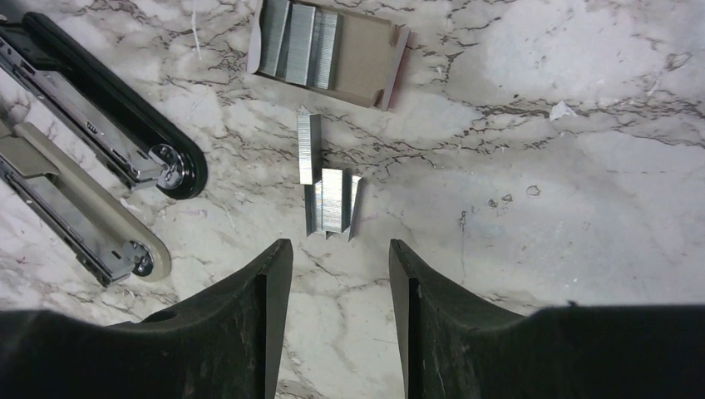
Q: Camera distance of the spot at pixel (537, 99), in mm? Digits only.
A: 159
Q: Depth to the spot at pixel (582, 118), please. Answer in mm. Digits only.
A: 156
Q: How far is the spot at pixel (322, 285) from where the picture was taken, in mm? Digits only.
A: 223
Q: What's the distance to the spot at pixel (41, 233) from the camera position, in mm? Digits only.
A: 299
Q: Camera distance of the spot at pixel (597, 115), in mm? Digits only.
A: 154
Q: I'd like to know the distance between the spot at pixel (597, 115) and the spot at pixel (41, 233). Answer in mm. Digits only.
A: 400
Q: If you measured from the camera, would the spot at pixel (323, 321) or the spot at pixel (523, 293) be closer?
A: spot at pixel (523, 293)
